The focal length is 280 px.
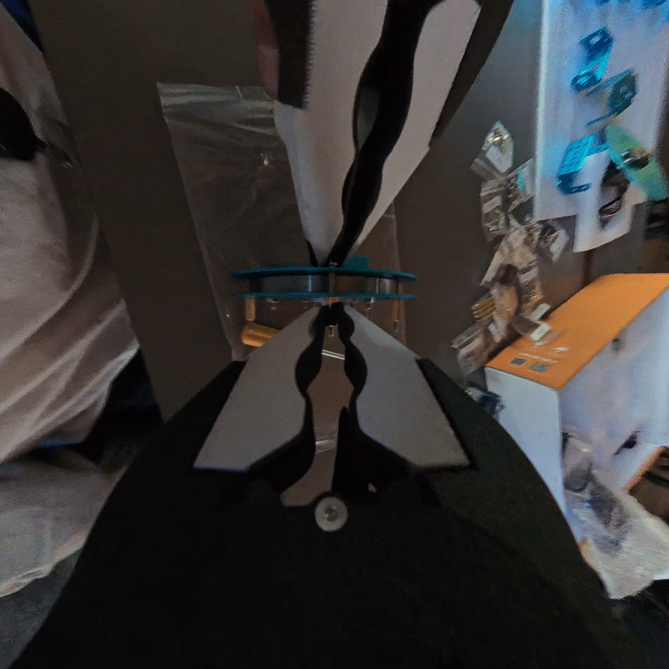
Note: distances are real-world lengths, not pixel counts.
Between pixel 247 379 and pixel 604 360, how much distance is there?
48.0 cm

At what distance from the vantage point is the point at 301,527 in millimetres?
50

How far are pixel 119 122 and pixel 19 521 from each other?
346 millimetres

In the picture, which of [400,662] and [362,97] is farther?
[362,97]

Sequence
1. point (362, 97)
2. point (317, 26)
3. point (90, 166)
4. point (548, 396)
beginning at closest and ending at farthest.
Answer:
point (317, 26), point (362, 97), point (90, 166), point (548, 396)

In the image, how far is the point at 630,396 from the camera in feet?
1.44

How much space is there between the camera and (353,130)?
97 mm

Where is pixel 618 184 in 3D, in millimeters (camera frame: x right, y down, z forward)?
(396, -208, 391)

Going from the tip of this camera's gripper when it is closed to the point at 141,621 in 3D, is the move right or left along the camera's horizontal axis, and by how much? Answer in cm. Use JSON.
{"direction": "left", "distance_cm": 2.7}

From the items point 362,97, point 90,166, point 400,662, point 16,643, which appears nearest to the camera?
point 400,662

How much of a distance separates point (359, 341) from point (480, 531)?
6.6cm

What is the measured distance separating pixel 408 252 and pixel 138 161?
0.23 m

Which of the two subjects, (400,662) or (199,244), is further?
(199,244)

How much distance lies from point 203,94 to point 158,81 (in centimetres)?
2.6

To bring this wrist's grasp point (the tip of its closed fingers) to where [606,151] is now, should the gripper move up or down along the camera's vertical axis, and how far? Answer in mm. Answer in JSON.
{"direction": "up", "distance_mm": 212}

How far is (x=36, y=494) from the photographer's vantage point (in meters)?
0.26

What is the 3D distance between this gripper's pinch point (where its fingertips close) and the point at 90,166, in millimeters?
175

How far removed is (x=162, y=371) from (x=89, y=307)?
80mm

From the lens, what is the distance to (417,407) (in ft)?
0.26

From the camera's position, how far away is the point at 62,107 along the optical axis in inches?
6.42

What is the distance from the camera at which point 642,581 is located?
36.8 cm

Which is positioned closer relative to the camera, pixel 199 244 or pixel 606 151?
pixel 199 244

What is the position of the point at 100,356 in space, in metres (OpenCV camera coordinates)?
(-0.218, 0.021, 0.262)

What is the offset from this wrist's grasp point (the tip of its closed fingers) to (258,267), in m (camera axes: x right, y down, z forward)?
(-0.060, -0.039, 0.074)

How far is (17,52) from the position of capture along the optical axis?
0.15 meters

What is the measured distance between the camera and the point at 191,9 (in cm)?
17.8

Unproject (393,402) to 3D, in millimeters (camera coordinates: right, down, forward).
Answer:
(17, 19, 79)
